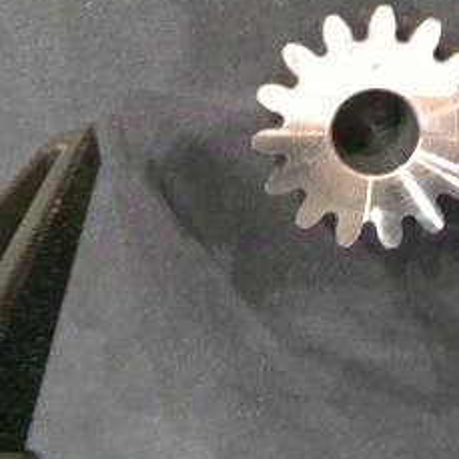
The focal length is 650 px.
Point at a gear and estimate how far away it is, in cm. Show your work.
Pixel: (373, 139)
Edge pixels: (374, 13), (374, 225)
Size in the image = 225 - 13 = 212 px
Real size ≈ 3.6 cm
Distance = focal length × real size / size in the image = 650 × 3.6 / 212 = 11.0 cm
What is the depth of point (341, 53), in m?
0.10
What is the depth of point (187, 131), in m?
0.14
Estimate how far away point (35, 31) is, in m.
0.13
